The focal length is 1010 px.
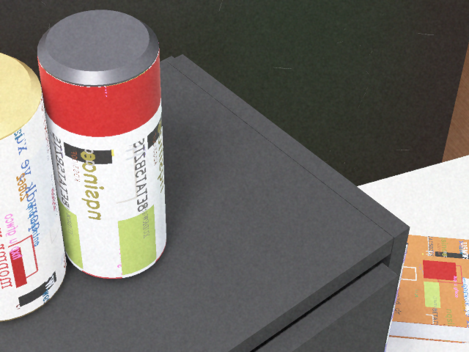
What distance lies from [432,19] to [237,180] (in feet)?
3.348

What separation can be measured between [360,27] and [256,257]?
0.992m

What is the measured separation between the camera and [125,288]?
511mm

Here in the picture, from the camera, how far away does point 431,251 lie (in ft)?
3.626

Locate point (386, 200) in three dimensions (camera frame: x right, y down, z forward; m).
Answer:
(0.181, 0.029, 1.199)

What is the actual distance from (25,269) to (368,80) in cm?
113.7

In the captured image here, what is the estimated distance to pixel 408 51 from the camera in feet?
5.059

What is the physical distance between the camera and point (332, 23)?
1442 millimetres

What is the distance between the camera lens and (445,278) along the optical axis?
3.537 feet

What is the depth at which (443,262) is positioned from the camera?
1.095 meters

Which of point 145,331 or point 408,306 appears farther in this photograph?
point 408,306

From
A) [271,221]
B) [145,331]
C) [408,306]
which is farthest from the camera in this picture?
[408,306]

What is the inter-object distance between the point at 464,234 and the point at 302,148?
622mm

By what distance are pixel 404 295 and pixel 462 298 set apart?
6.1cm

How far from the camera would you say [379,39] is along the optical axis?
59.05 inches

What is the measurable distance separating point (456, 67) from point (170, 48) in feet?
1.662

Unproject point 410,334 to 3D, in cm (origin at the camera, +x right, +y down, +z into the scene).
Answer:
(18.3, 16.5, 105.0)

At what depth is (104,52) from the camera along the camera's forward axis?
432mm

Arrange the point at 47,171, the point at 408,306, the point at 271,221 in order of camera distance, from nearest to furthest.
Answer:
the point at 47,171 → the point at 271,221 → the point at 408,306

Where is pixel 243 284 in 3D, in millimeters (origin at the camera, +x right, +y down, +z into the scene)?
(5, 55, 514)

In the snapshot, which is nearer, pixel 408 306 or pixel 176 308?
pixel 176 308

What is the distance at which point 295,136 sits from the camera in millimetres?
1570

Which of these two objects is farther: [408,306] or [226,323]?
[408,306]
